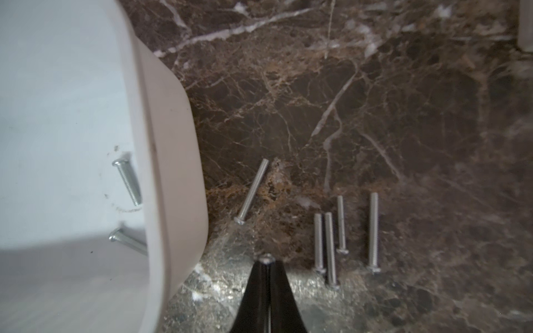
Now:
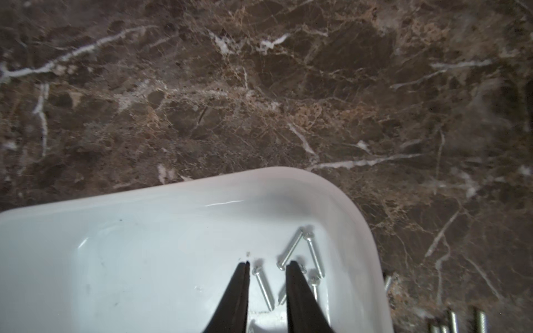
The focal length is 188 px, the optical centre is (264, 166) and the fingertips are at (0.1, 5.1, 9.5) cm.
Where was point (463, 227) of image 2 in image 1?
[359, 96]
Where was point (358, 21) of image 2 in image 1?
out of view
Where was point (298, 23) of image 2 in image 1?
out of view
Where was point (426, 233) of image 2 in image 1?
[313, 107]
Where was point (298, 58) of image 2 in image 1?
out of view
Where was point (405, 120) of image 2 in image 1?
out of view
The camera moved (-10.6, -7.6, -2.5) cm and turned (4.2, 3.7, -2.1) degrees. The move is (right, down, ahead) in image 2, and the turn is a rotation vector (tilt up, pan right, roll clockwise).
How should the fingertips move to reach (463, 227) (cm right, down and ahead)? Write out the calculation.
In image 1: (359, 96)
Lens distortion: small
Without the rotation = (359, 96) rotated by (-4.2, -3.7, 2.1) degrees = (344, 116)
Shift in x = 344 - 463 = -119 px
Pixels from centre = 344 - 264 = 80 px
Depth = (focal length · move right - pixels from centre · move ahead) / shift = (188 · (-10.6) - 80 · (-2.5)) / (-119) = (-1992.8 - (-200)) / (-119) = -1792.8 / (-119) = 15.1 cm
Right of the camera ≈ 16.1 cm
Down from the camera ≈ 4.6 cm
Offset = (right, down, depth) - fingertips = (16.1, 4.6, 15.1) - (0.1, 5.1, 9.5) = (16.0, -0.5, 5.6) cm
Between the fingers? no
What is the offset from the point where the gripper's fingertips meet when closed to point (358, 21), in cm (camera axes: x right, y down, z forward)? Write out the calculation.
In image 1: out of view, so can't triangulate
Depth by eye ≈ 16.9 cm
Right of the camera ≈ 8.5 cm
Down from the camera ≈ -12.3 cm
Offset = (right, down, depth) - fingertips = (8.5, -12.3, 16.9) - (0.1, 5.1, 9.5) = (8.4, -17.4, 7.4) cm
Between the fingers? no
